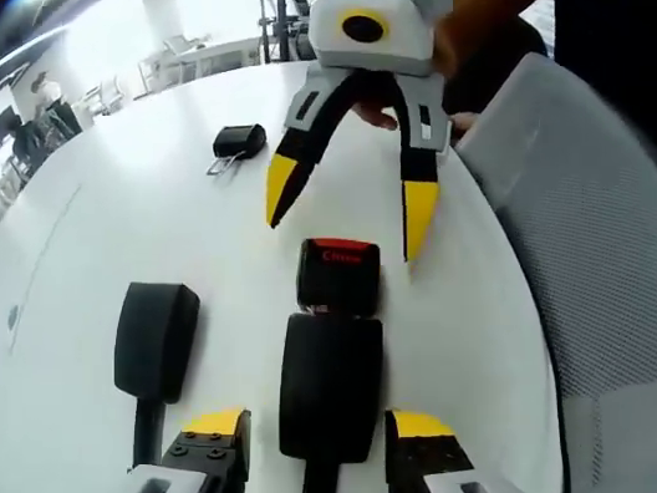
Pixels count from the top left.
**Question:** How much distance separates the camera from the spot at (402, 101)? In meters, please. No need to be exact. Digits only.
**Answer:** 0.16

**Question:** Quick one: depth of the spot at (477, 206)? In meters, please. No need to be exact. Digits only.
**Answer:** 0.23

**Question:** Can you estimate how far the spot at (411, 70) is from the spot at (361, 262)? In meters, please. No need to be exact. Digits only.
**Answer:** 0.14

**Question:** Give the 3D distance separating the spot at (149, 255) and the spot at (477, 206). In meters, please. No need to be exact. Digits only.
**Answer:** 0.31

